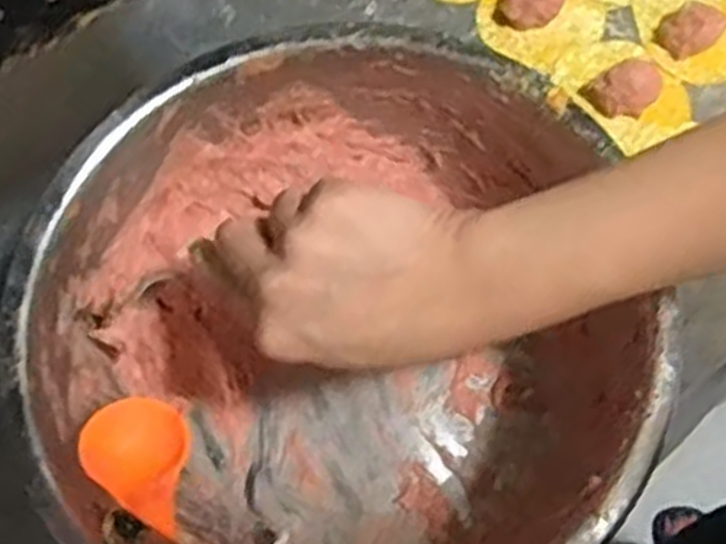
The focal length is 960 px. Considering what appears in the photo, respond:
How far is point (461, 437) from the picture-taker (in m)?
0.51

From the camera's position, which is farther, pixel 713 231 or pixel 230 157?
pixel 230 157

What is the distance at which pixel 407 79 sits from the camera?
1.587 feet

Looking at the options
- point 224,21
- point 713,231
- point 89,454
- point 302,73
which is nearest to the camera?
point 713,231

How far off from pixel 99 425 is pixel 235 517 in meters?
0.14

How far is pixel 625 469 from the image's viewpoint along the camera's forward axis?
381 mm

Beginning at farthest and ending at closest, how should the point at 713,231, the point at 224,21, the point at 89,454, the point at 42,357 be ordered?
the point at 224,21, the point at 42,357, the point at 89,454, the point at 713,231

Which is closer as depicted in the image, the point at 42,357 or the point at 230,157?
the point at 42,357

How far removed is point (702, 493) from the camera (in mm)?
1352

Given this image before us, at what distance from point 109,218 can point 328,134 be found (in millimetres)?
121

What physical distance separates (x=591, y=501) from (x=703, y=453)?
108.7cm

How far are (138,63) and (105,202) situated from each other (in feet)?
0.51

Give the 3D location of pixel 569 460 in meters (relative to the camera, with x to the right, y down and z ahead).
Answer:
(0.097, 0.088, 0.440)

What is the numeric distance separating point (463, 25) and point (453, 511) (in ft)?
1.00

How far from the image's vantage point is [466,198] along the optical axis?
1.766 feet

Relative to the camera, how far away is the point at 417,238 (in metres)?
0.36

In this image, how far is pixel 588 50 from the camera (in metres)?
0.61

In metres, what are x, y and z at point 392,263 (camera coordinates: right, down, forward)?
(0.011, -0.003, 0.356)

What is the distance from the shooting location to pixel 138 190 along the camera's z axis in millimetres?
486

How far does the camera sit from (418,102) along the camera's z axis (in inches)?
19.51

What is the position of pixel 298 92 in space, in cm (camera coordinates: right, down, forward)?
(-3.2, -9.1, 49.7)

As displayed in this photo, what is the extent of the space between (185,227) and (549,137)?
19.0cm

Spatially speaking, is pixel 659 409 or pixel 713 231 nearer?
pixel 713 231
